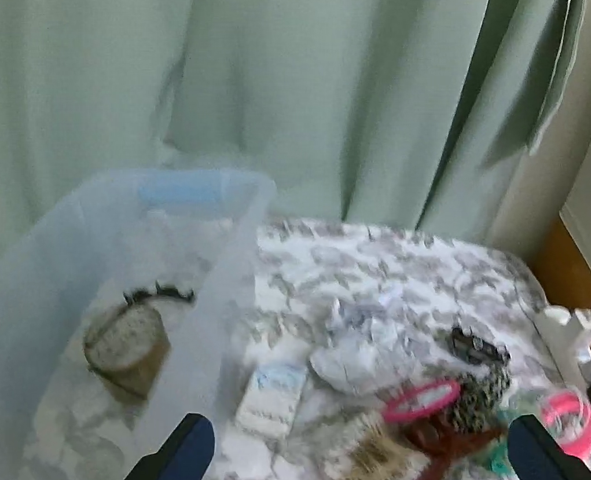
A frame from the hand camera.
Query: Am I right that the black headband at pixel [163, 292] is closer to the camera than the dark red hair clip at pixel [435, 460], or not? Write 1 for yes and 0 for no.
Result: 0
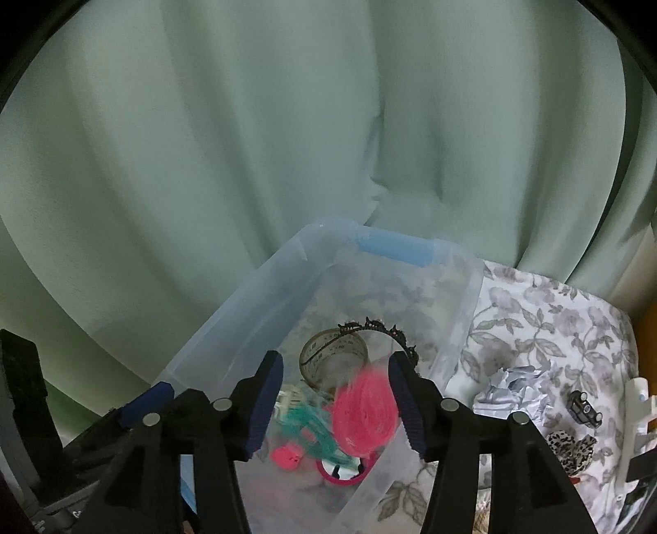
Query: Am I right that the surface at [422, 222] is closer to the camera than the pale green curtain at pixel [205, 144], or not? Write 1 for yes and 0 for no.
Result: 0
